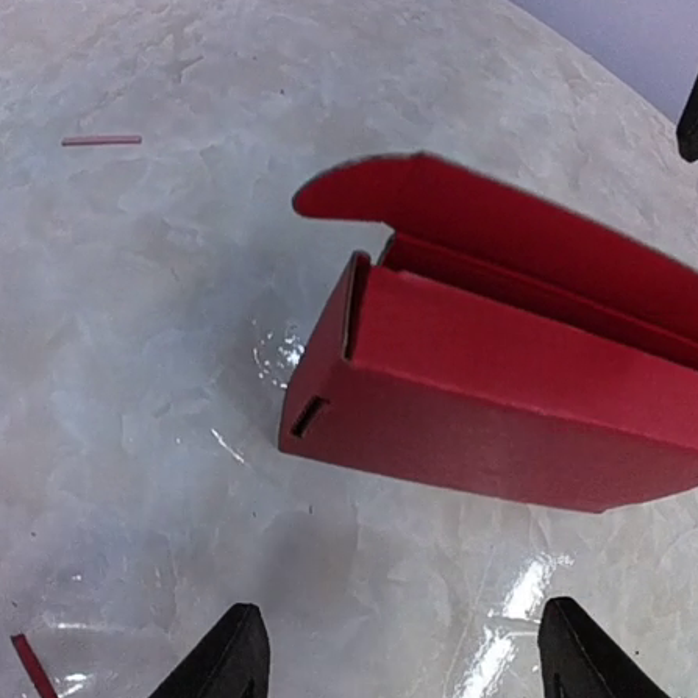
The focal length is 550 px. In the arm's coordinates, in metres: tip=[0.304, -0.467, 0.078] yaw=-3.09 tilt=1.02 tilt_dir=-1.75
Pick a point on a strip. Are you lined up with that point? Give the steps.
Strip: at (21, 642)
Spot straight below the gripper: (321, 630)
Error right in the image ≈ -0.089 m
Error up in the image ≈ -0.015 m
Image right, in the arm's axes = (cos(yaw), sin(yaw)) = (cos(-3.09), sin(-3.09)) = (-0.999, -0.052)
Image up, in the arm's axes = (-sin(yaw), cos(yaw)) = (0.052, -0.999)
Move = error right · image right + error up · image up = -0.089 · (-0.999, -0.052) + (-0.015) · (0.052, -0.999) = (0.088, 0.020) m
New position = tip + move = (0.304, -0.467) + (0.088, 0.020) = (0.392, -0.447) m
Distance to move = √(0.088² + 0.020²) = 0.090 m
Lined up (within 0.02 m)? 0.090 ≥ 0.02, so no
